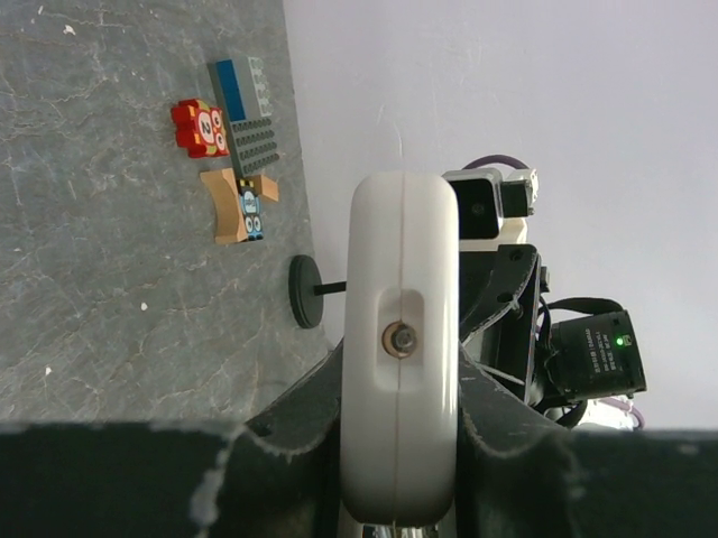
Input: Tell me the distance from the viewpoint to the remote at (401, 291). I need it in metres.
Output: ~0.069 m
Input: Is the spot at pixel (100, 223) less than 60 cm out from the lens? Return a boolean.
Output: True
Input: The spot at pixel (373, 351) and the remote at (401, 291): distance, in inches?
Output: ~0.4 in
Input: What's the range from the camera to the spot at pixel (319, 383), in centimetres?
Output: ~9.8 cm
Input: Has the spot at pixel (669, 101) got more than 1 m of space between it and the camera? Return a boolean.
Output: False
